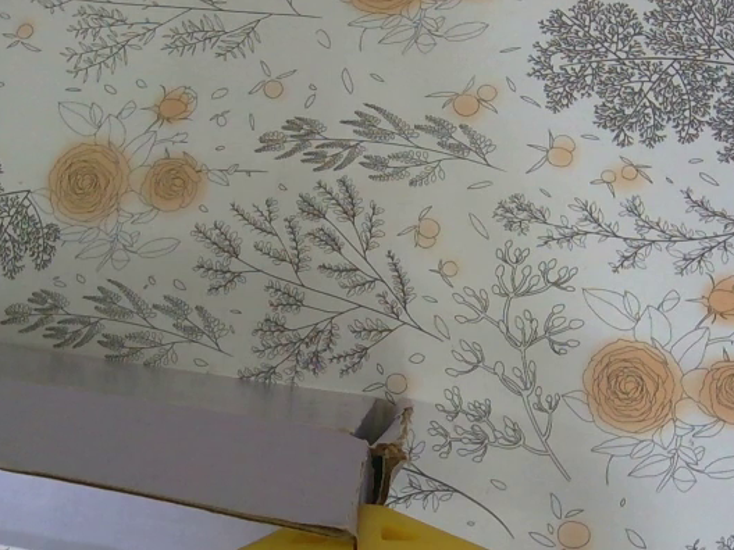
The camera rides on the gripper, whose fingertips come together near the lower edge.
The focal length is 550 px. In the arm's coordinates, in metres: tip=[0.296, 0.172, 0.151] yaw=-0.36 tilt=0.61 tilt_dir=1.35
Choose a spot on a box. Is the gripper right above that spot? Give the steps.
Box: pixel (47, 452)
Spot straight below the gripper: (382, 467)
Error right in the image: about -0.053 m
Error up in the image: about 0.015 m
Image right, in the arm's axes = (cos(yaw), sin(yaw)) = (cos(-0.36), sin(-0.36)) = (0.936, -0.352)
Image up, in the arm's axes = (-sin(yaw), cos(yaw)) = (0.352, 0.936)
Move = error right * image right + error up * image up = -0.053 * (0.936, -0.352) + 0.015 * (0.352, 0.936) = (-0.044, 0.033) m
New position = tip + move = (0.296, 0.172) + (-0.044, 0.033) = (0.252, 0.205) m
Length of the move = sqrt((-0.044)^2 + 0.033^2) = 0.055 m
Lined up (within 0.02 m)? 0.055 >= 0.02, so no
